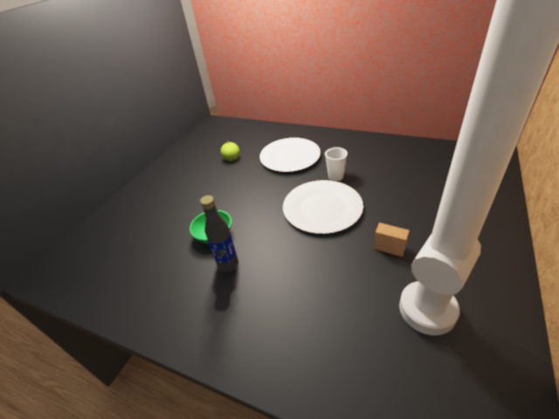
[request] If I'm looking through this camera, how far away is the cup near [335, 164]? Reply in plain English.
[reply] Roughly 107.0 cm.
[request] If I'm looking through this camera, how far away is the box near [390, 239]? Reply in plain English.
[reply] Roughly 83.6 cm.
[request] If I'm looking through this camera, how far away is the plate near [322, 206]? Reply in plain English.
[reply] Roughly 103.0 cm.
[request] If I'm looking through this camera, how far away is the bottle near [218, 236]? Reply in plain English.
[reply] Roughly 79.1 cm.
